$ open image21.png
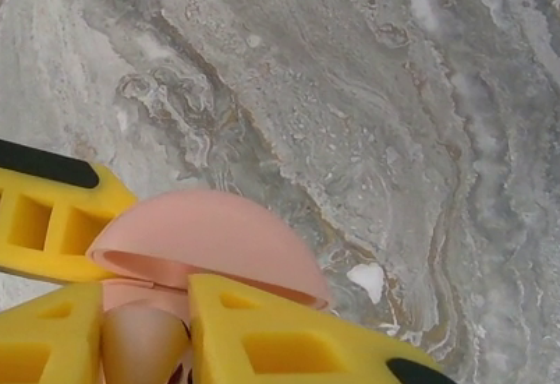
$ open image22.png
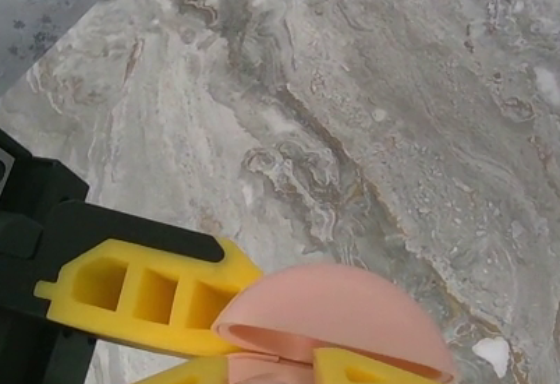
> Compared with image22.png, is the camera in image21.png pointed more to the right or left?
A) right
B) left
A
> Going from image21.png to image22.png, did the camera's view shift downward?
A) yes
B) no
B
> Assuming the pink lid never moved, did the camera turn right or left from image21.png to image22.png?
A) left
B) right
A
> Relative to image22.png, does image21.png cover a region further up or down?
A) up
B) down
B
